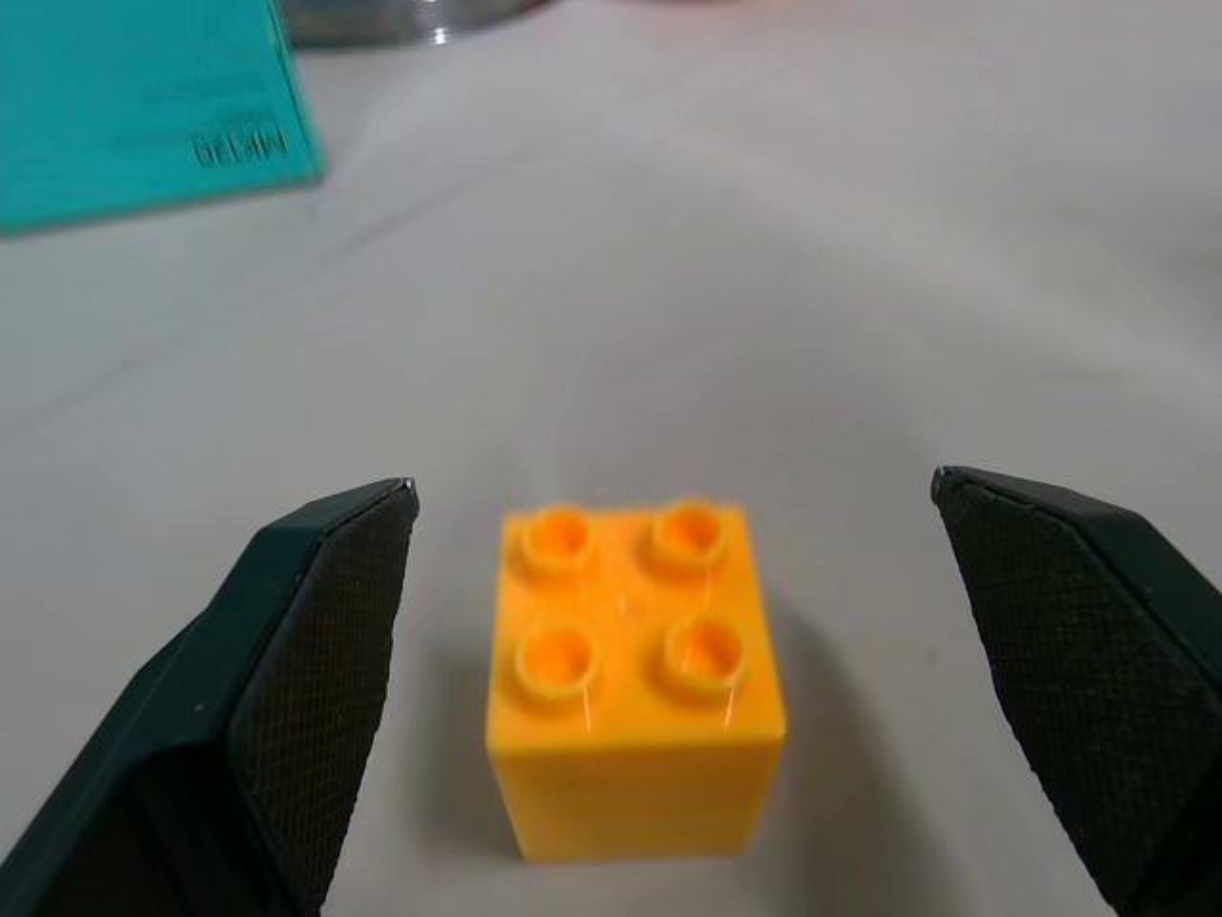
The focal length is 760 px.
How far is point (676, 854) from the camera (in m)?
0.10
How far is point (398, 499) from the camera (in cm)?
9.9
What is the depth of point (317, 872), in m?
0.07
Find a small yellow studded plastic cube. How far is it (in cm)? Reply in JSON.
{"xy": [638, 681], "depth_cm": 8.4}
